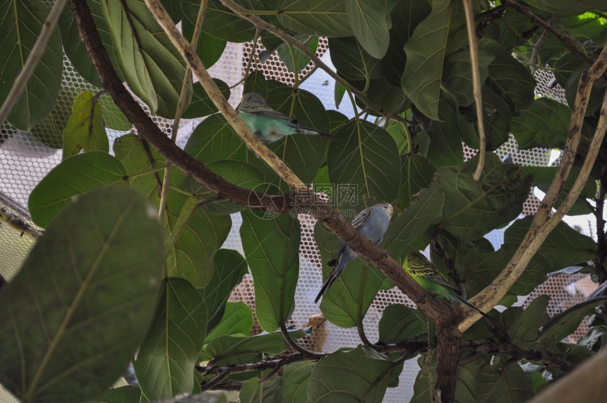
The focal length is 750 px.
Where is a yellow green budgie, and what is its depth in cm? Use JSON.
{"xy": [433, 279], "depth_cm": 113.1}
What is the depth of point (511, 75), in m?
1.165
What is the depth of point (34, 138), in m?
1.209
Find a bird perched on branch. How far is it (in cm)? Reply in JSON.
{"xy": [366, 229], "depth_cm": 112.1}
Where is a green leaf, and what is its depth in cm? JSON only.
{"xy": [272, 265], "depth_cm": 110.0}
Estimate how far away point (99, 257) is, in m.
0.612
